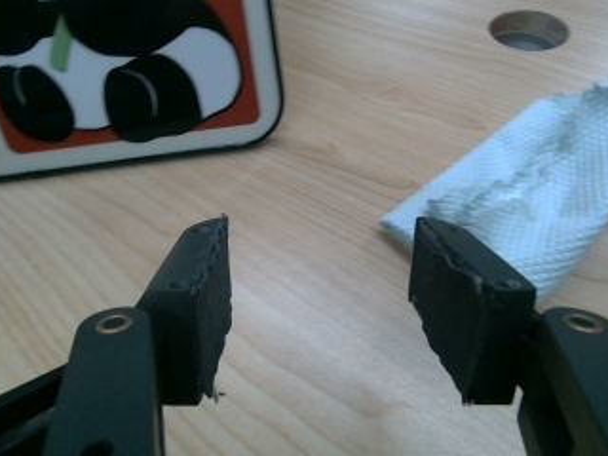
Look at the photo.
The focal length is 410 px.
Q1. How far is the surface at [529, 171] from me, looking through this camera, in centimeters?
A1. 19.4 centimeters

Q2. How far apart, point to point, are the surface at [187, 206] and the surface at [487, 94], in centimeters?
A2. 18.6 centimeters

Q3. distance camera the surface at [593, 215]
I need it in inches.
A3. 6.6 inches

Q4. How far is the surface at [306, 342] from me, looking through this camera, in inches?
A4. 6.7 inches

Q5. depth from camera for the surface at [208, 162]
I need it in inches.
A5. 9.3 inches

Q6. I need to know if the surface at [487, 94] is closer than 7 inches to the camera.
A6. no

